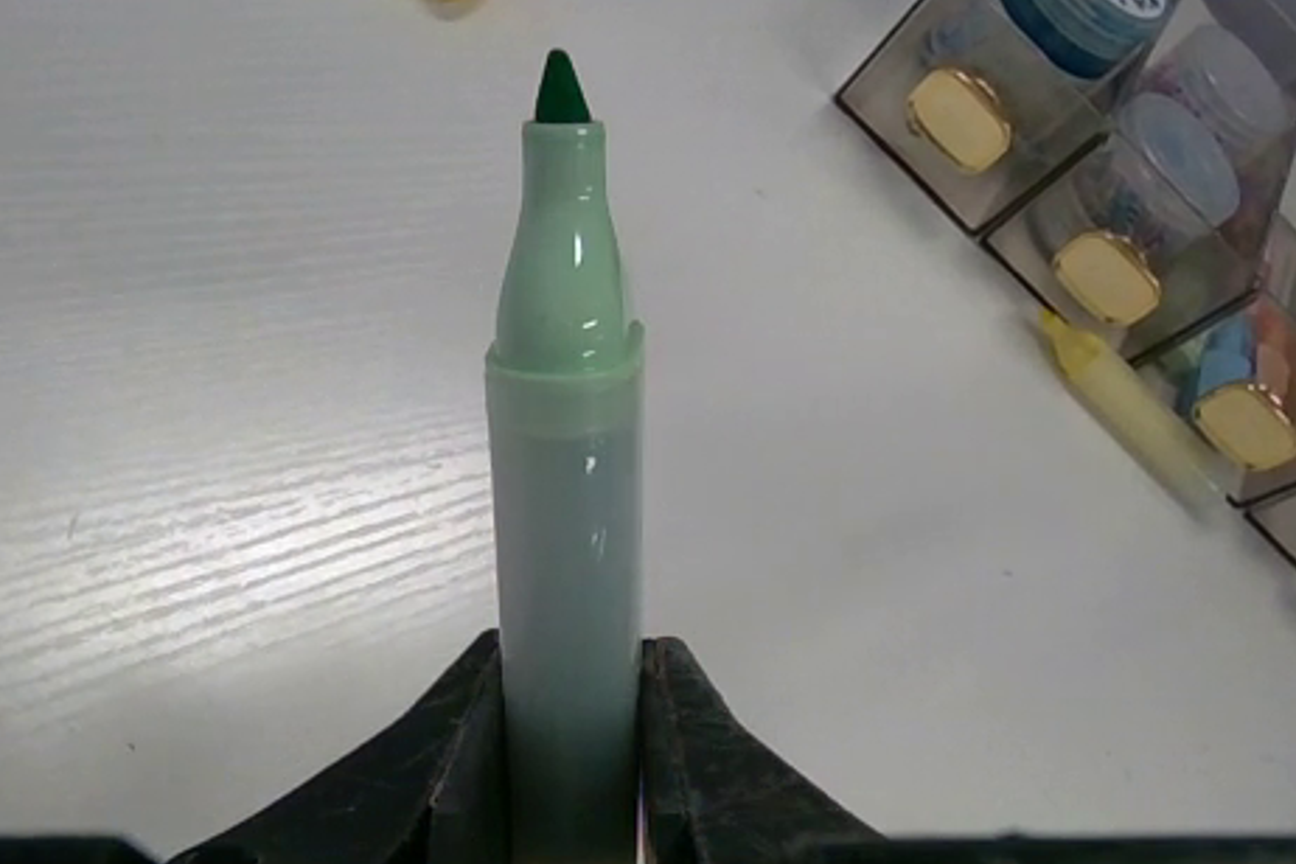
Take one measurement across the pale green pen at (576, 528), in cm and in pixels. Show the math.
True span ≈ 1.3 cm
Opposite edges: (497, 528), (638, 528)
Span in the image = 638 - 497 = 141 px
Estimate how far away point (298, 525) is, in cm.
25.0
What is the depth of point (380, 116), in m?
0.307
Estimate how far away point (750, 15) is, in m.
0.412
